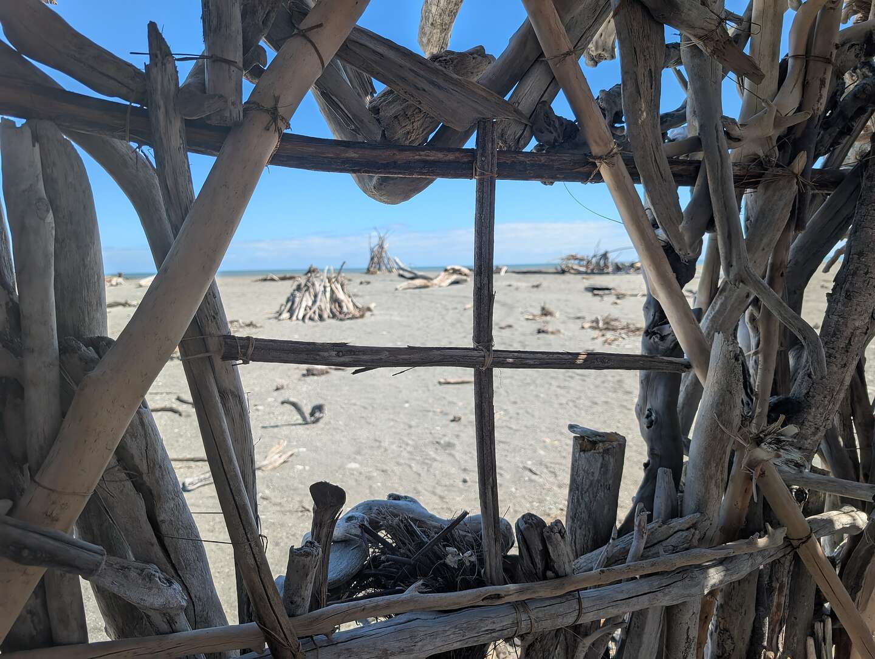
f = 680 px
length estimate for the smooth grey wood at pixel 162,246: 3.6 ft.
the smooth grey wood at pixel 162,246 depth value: 4.1 ft.
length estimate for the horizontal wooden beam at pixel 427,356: 3.1 ft.
